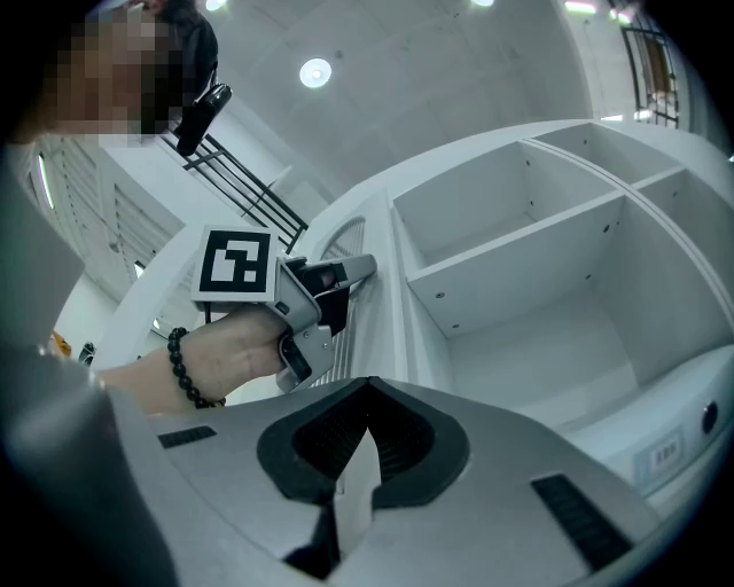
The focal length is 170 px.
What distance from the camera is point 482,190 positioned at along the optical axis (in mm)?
391

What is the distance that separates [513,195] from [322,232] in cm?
156.0

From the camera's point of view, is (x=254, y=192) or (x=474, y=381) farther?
(x=254, y=192)

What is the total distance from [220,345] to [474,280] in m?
0.312

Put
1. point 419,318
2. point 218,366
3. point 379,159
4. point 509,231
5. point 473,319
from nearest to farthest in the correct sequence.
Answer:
point 218,366 < point 419,318 < point 473,319 < point 509,231 < point 379,159

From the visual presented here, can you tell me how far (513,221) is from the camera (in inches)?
16.85

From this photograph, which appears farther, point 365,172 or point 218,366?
point 365,172

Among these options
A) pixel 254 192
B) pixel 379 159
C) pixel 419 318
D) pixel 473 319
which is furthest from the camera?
pixel 379 159

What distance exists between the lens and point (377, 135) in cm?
318.0

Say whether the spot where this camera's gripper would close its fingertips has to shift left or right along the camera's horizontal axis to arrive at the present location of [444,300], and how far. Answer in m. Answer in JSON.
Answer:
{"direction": "right", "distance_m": 0.140}

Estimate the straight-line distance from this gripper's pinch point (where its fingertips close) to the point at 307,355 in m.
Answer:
0.064

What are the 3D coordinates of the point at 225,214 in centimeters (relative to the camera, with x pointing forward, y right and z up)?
(124.9, -128.9, 73.3)

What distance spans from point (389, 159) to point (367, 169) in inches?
23.41

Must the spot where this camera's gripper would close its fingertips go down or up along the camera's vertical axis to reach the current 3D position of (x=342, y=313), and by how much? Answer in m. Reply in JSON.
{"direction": "up", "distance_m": 0.029}

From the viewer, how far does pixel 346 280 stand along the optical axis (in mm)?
179

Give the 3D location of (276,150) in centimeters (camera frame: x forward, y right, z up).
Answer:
(245.3, -165.0, 267.3)

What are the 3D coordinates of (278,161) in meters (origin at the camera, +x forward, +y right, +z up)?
(2.610, -1.675, 2.551)

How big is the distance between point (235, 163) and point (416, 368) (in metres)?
2.857

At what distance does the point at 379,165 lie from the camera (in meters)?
3.784

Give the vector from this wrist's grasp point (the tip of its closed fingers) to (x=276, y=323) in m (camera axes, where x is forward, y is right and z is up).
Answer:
(0.028, -0.068, 0.029)

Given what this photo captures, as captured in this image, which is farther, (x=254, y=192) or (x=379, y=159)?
(x=379, y=159)

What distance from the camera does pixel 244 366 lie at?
4.57 inches

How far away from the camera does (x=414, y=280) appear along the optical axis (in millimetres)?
249

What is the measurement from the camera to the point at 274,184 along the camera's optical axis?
2.599 meters

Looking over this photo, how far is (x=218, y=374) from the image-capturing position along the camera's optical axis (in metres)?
0.103

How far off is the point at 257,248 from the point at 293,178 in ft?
12.607

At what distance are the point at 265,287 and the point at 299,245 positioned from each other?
2005mm
